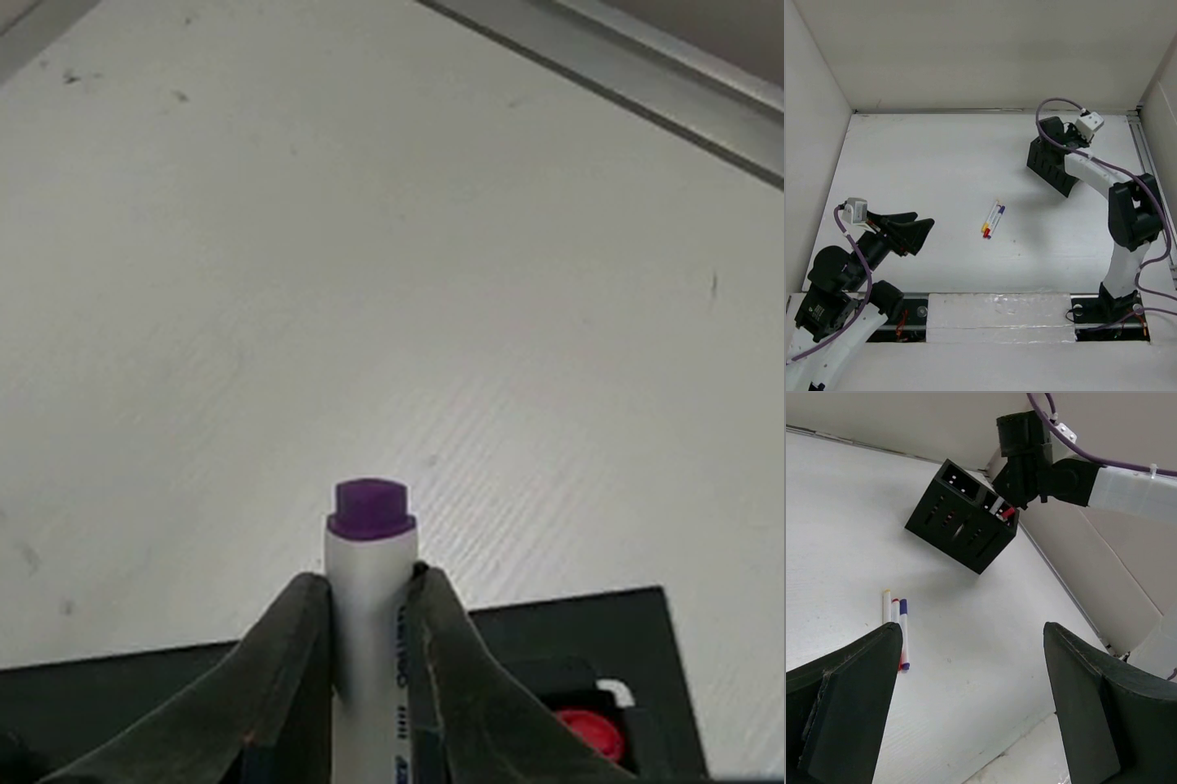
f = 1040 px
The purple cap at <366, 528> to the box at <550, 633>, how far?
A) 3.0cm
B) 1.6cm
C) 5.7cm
C
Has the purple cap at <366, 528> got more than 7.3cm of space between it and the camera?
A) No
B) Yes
B
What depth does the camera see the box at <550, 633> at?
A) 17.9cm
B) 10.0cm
A
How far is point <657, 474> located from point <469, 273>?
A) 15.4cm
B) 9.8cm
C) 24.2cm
B
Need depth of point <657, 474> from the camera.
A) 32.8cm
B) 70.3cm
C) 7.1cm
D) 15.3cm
A
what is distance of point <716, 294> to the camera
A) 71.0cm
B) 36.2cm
B
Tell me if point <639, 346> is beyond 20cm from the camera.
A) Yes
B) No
A
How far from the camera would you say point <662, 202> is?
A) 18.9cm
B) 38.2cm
B
